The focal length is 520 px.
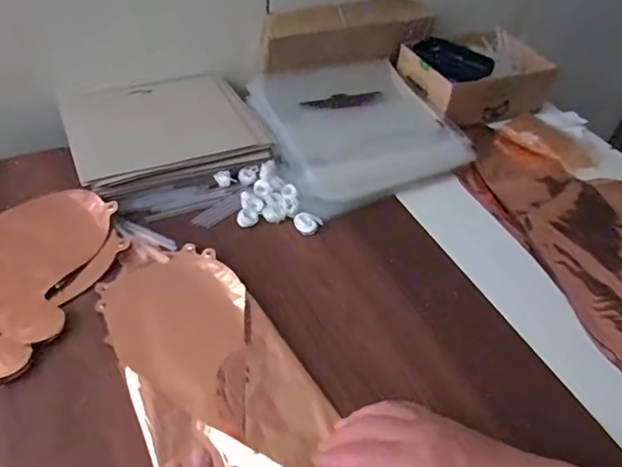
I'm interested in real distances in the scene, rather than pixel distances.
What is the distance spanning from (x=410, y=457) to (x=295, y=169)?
0.340 metres

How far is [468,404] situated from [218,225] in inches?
11.49

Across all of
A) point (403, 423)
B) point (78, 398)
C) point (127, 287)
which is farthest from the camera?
point (127, 287)

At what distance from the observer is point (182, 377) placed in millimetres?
407

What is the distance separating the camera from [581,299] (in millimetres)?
511

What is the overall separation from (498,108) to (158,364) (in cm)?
55.8

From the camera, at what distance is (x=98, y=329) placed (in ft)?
1.420

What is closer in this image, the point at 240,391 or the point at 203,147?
the point at 240,391

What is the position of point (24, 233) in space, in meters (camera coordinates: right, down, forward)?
(-0.275, 0.000, 0.494)

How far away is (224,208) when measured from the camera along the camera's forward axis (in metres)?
0.548

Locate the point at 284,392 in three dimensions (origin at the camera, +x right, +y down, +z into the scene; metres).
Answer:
(-0.021, 0.125, 0.405)

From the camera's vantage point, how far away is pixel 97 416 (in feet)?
1.254

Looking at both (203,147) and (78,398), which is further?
(203,147)

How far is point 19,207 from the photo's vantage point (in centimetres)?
52.3

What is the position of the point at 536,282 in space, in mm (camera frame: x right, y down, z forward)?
(230, 50, 527)

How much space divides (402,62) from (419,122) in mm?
120

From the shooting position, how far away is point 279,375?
0.414 metres

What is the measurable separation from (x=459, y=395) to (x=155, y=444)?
0.800 feet

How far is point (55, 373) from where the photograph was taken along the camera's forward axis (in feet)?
1.330

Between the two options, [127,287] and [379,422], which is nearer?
[379,422]

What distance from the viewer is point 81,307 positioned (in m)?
0.445

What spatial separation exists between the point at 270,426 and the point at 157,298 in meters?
0.153

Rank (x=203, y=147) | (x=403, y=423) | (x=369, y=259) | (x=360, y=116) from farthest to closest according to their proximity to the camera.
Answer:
(x=360, y=116), (x=203, y=147), (x=369, y=259), (x=403, y=423)
